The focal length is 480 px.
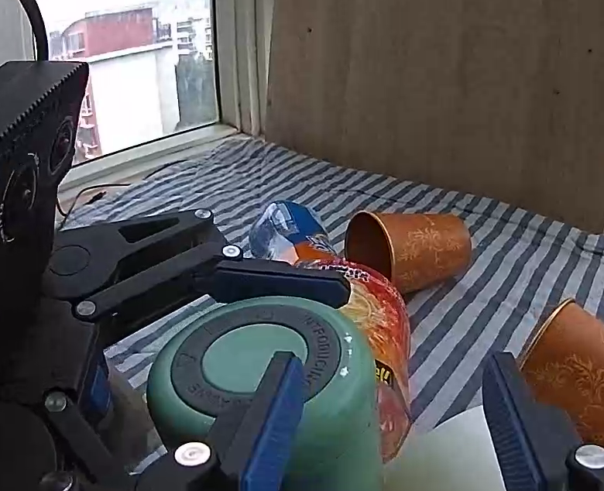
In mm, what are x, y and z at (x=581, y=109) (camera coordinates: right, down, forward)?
(297, -149, 435)

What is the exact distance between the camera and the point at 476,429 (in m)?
0.165

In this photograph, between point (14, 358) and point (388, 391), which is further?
point (388, 391)

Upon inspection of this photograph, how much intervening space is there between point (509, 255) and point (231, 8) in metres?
0.675

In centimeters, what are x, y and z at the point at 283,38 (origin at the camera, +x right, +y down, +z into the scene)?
(-4.0, -32.9, 71.5)

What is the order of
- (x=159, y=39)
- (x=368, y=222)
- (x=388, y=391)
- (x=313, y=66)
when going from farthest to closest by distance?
(x=159, y=39) > (x=313, y=66) > (x=368, y=222) > (x=388, y=391)

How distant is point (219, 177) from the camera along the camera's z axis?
0.654 meters

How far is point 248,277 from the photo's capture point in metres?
0.177

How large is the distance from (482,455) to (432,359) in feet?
0.500

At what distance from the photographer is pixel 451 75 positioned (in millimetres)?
536

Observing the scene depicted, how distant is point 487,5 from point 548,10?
0.251 ft

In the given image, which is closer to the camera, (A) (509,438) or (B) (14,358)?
(A) (509,438)

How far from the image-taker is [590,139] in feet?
1.434

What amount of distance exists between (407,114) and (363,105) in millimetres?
73

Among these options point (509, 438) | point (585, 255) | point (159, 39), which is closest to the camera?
point (509, 438)

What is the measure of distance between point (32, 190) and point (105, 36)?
0.699m

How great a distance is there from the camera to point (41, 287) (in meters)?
0.147

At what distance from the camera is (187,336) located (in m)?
0.157

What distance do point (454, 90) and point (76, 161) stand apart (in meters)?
0.592

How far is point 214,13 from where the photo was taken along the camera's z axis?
2.669ft

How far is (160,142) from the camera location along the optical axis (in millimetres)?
811

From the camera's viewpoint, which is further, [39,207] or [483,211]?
[483,211]

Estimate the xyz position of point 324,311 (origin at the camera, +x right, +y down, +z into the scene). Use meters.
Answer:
(0.007, 0.022, 0.160)
